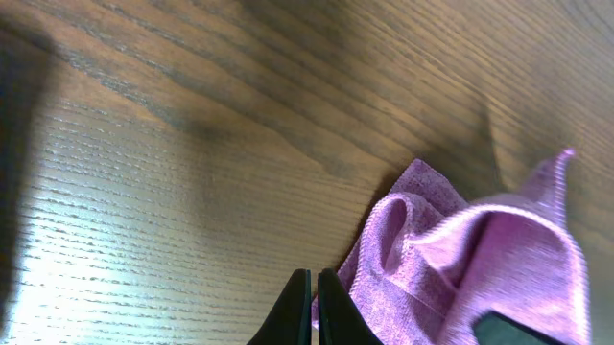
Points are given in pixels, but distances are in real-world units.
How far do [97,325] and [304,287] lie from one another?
4.90 inches

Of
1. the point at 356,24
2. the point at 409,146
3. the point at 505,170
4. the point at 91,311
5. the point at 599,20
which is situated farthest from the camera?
the point at 599,20

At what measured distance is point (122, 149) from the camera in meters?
0.142

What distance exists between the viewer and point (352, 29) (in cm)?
18.3

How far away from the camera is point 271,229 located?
0.174 meters

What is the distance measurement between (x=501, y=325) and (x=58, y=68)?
236 millimetres

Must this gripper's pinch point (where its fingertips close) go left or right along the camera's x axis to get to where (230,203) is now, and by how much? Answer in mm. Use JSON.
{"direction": "left", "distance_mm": 40}

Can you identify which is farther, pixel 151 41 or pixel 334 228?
pixel 334 228

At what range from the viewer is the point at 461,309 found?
0.175 metres

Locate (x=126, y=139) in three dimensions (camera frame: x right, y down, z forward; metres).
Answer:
(-0.084, -0.016, 0.142)

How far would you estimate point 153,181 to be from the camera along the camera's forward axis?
0.148 m

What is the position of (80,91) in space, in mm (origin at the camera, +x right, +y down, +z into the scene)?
(-99, -35, 134)

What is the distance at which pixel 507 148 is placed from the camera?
249mm

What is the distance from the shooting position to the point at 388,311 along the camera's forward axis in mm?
199

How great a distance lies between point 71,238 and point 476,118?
25.9cm

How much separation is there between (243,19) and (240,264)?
0.129 metres

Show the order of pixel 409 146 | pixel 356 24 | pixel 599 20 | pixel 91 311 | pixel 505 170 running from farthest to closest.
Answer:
pixel 599 20 → pixel 505 170 → pixel 409 146 → pixel 356 24 → pixel 91 311

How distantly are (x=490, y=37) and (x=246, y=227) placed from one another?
22.3 centimetres

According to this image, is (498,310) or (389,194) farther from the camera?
(389,194)

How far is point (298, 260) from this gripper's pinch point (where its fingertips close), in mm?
89

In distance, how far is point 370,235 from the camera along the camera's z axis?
7.55 inches

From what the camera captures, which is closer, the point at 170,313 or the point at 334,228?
the point at 170,313

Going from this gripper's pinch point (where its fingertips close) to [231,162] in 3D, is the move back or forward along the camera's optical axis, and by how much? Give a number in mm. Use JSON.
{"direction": "forward", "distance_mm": 67}

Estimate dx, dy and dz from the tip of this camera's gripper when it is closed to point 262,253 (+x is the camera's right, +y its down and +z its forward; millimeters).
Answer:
(-25, 11, 78)

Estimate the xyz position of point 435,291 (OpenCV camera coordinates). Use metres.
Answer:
(0.083, 0.079, 0.205)

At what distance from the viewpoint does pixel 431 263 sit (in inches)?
7.97

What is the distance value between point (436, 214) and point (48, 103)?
8.55 inches
